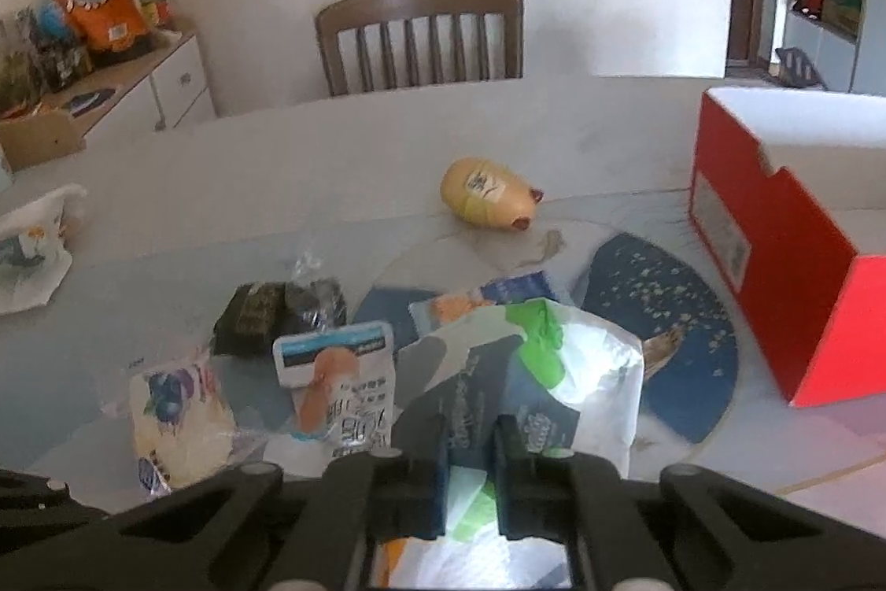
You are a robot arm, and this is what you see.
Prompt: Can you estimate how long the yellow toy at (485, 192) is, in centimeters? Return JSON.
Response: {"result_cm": 7.6}

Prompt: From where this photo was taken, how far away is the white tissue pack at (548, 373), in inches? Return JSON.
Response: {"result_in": 6.1}

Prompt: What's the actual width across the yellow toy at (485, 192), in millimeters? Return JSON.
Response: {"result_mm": 50}

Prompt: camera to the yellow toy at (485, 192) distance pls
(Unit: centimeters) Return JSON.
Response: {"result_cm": 41.7}

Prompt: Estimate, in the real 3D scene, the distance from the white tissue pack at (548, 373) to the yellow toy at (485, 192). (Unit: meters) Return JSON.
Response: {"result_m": 0.279}

